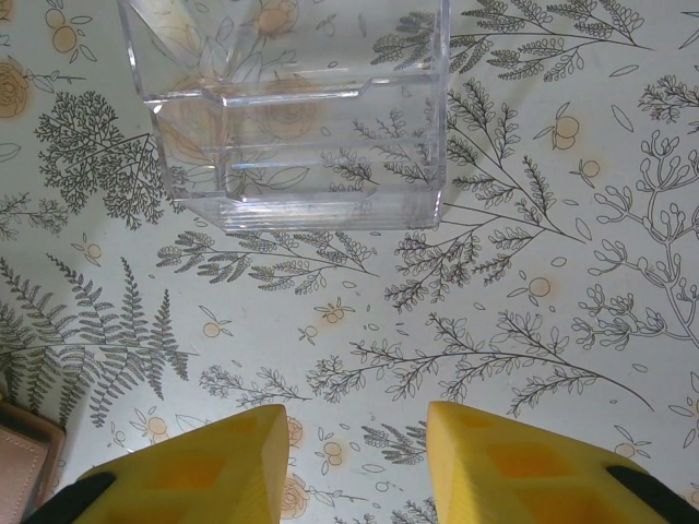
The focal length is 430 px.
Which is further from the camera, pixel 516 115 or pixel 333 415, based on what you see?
pixel 333 415

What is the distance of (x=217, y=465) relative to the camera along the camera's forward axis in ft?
0.227

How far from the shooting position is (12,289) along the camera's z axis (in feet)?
0.755

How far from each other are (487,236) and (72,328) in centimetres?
22.1

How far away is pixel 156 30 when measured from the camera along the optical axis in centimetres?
19.5

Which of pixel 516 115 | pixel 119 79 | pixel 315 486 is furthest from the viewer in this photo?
pixel 315 486

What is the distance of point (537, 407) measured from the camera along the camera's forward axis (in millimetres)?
202

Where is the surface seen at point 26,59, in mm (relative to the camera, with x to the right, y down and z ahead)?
(-159, -99, 206)

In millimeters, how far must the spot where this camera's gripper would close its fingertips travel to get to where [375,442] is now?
136

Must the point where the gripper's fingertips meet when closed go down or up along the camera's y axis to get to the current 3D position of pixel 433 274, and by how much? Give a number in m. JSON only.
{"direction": "up", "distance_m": 0.030}

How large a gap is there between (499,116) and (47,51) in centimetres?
21.5

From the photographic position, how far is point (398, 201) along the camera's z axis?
19.0 centimetres

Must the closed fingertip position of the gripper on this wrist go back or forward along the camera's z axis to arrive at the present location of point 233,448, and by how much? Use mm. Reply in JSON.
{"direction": "back", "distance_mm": 22}

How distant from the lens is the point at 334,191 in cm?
19.6

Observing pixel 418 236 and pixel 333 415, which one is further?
pixel 333 415

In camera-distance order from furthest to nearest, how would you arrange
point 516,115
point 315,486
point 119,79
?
point 315,486
point 119,79
point 516,115

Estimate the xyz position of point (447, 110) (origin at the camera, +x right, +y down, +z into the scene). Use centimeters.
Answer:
(4.1, -6.5, 18.4)

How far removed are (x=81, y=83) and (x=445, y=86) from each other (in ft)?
0.567

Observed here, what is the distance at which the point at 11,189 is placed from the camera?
219 mm

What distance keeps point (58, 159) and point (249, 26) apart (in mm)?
118

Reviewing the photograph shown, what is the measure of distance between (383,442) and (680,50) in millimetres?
215

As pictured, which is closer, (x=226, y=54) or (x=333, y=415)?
(x=226, y=54)

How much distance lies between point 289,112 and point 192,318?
0.371ft

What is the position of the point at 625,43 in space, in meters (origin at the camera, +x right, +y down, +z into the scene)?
(0.110, -0.088, 0.170)

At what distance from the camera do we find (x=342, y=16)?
0.183 meters

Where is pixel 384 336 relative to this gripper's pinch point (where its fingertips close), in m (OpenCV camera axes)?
(0.014, 0.001, 0.113)

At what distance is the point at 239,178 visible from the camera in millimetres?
202
